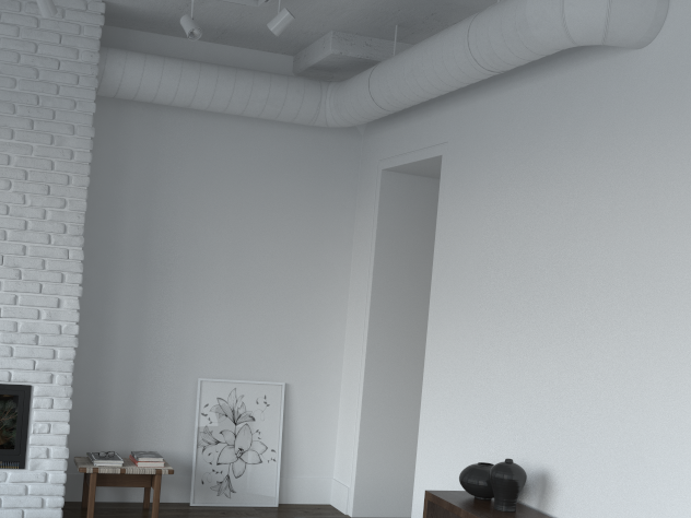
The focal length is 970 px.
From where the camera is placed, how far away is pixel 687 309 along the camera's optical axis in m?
3.78

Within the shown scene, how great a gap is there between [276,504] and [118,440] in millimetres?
1209

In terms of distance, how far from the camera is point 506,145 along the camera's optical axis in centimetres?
520

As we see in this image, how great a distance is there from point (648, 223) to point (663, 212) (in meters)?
0.09

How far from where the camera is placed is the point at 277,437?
6885 millimetres

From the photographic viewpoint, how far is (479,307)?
5.30 m

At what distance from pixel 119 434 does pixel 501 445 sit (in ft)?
9.35

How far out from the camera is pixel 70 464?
6429 millimetres

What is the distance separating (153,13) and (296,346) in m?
2.50

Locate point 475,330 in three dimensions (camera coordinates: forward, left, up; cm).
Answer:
(533, -71, -39)

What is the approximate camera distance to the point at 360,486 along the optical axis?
6.75 metres

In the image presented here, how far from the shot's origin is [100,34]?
19.5 ft

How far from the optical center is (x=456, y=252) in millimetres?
5620

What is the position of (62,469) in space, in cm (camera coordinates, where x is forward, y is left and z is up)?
(584, 174, -129)

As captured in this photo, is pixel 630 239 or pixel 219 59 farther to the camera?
pixel 219 59

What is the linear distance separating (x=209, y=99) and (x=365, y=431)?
8.21 feet

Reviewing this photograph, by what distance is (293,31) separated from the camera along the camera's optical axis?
6.35 m

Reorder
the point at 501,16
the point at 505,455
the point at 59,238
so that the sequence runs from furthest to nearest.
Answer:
the point at 59,238 → the point at 505,455 → the point at 501,16

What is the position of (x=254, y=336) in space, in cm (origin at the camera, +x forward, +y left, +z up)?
(689, 65, -55)

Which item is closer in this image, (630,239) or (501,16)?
(630,239)

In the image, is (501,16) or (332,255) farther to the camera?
(332,255)

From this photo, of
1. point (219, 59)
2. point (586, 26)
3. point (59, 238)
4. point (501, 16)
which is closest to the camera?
point (586, 26)

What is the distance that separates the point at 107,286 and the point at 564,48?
3565 millimetres
